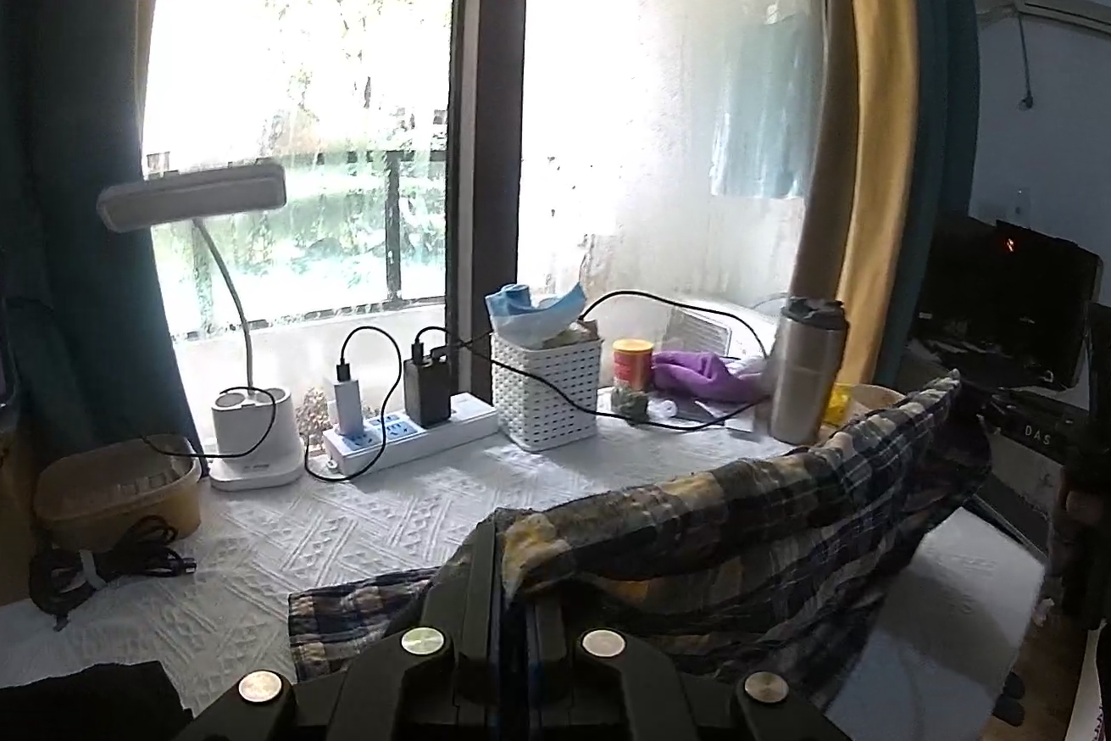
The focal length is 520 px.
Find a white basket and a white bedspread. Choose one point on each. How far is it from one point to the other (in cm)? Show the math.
White basket: at (537, 418), depth ≈ 54.9 cm
White bedspread: at (292, 521), depth ≈ 43.2 cm
Offset in the image plane ≈ 24.2 cm
Depth offset = 54.9 − 43.2 = 11.7 cm
Total distance = √(offset in the image plane² + depth offset²) = √(24.2² + 11.7²) = 26.9 cm
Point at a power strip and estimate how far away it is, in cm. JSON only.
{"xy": [471, 422], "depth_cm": 57.6}
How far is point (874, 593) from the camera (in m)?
0.320
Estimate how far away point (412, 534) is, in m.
0.430
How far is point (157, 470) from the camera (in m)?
0.382
